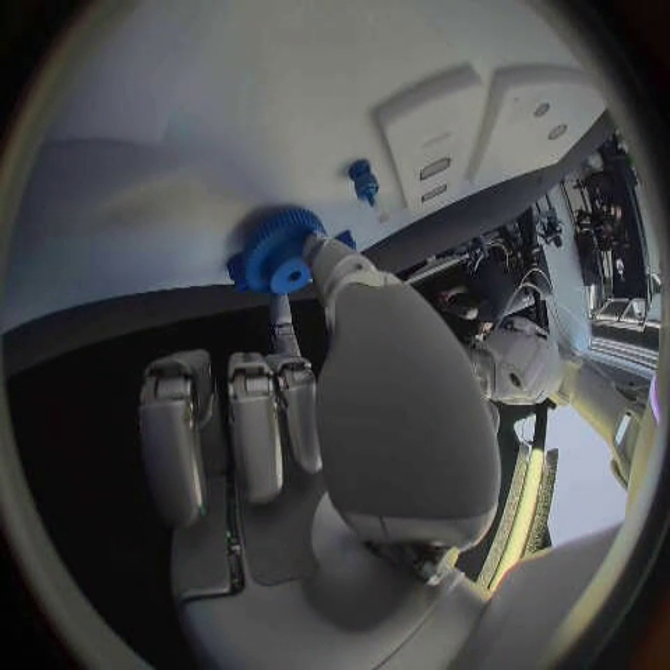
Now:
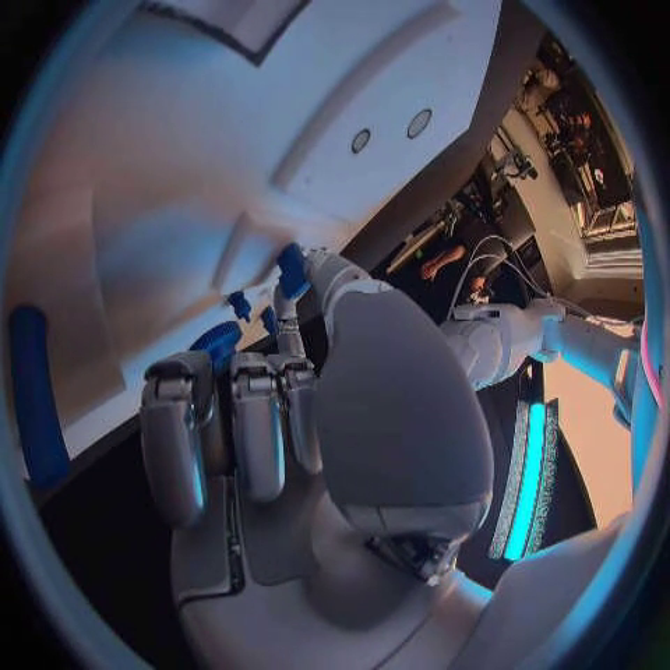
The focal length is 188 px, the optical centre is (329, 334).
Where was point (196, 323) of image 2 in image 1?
[308, 159]
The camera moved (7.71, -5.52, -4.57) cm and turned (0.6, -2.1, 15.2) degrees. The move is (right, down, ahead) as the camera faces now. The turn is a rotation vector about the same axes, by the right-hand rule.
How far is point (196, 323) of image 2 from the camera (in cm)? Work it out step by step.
Same point in image 1: (308, 159)
Lens distortion: too large to triangulate
Depth by eye ≈ 12.3 cm
